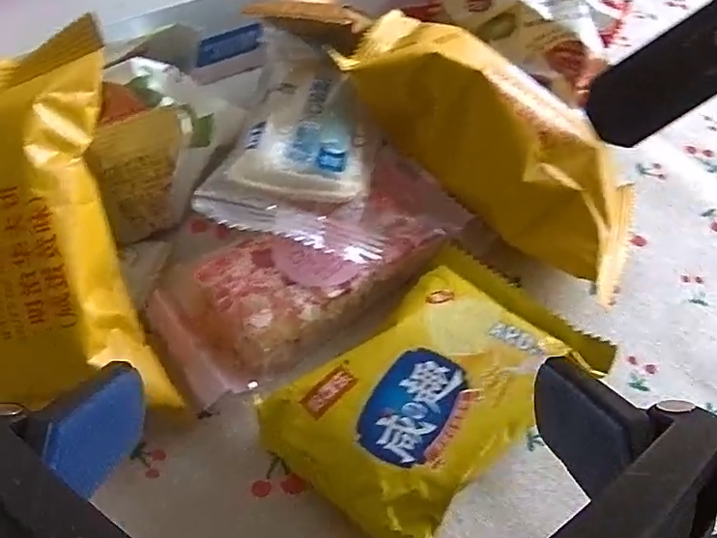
Question: Listing the yellow waffle sandwich packet at 487,147 and the pink rice crisp bar at 283,291 by position from left to right, someone accidentally reversed the order. Which ended up last, the yellow waffle sandwich packet at 487,147 or the pink rice crisp bar at 283,291?
Answer: The pink rice crisp bar.

Question: Which side of the yellow waffle sandwich packet at 487,147 would I tap, right or left as seen in the image, to move it closer to the pink rice crisp bar at 283,291?
Answer: Right.

